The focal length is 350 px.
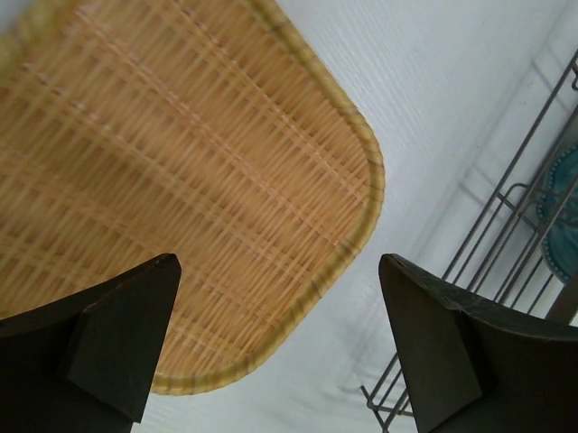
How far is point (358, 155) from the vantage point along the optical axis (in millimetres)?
213

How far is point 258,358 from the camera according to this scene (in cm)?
22.1

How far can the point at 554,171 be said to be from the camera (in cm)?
30.2

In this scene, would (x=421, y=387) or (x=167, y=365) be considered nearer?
(x=421, y=387)

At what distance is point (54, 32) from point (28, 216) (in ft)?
0.262

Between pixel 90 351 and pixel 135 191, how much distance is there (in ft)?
0.348

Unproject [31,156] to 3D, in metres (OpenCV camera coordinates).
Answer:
(-0.113, -0.028, 0.152)

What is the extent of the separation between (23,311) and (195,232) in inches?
3.44

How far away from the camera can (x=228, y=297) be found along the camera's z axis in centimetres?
21.1

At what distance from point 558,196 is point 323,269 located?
218mm

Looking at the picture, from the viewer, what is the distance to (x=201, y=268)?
200 mm

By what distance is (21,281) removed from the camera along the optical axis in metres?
0.163

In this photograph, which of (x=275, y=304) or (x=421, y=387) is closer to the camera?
(x=421, y=387)

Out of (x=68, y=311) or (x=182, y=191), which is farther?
(x=182, y=191)

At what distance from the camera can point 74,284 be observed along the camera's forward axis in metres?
0.173

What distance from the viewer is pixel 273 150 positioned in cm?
19.5

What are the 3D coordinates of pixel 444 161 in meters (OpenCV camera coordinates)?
(0.114, -0.044, 0.262)
